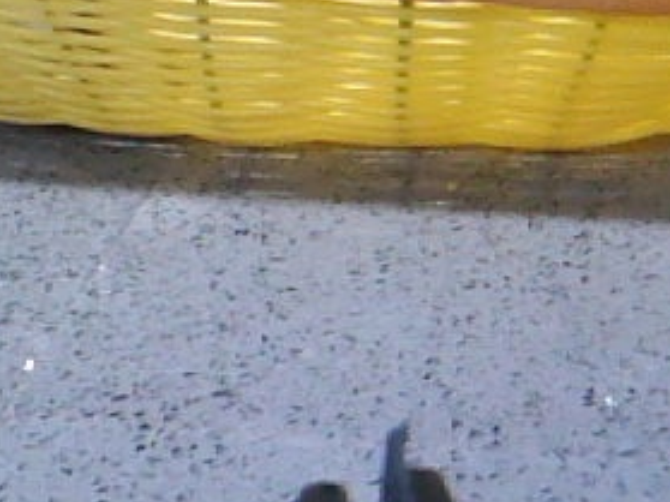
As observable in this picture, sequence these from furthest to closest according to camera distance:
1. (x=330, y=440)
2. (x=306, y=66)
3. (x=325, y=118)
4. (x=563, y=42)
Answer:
(x=325, y=118), (x=306, y=66), (x=563, y=42), (x=330, y=440)

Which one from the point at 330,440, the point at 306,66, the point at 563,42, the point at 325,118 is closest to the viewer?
the point at 330,440

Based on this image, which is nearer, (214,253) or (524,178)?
(214,253)

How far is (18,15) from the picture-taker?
27.6 cm

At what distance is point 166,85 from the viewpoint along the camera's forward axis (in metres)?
0.289

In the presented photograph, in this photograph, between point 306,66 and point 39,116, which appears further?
point 39,116

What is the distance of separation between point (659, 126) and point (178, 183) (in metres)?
0.122

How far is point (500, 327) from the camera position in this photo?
247 mm

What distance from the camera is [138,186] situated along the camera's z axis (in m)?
0.306

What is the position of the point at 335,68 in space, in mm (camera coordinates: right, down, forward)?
(0, -42, 274)

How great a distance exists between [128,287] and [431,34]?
0.289ft

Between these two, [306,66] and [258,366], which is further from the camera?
[306,66]

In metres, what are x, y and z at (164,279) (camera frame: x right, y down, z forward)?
(-0.039, 0.007, 0.269)

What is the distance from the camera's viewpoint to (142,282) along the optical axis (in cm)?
26.9

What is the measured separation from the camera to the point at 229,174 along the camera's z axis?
0.309 metres

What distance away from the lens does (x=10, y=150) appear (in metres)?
0.326

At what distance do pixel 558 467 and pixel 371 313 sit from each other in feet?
0.193

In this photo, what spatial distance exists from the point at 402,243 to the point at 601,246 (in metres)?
0.046

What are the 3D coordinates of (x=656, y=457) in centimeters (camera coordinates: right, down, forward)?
(5.8, 3.7, 21.3)

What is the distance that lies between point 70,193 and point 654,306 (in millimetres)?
149

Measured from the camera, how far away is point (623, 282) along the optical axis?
25.8 centimetres

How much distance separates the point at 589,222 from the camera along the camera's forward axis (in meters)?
0.279

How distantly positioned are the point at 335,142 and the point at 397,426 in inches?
4.40
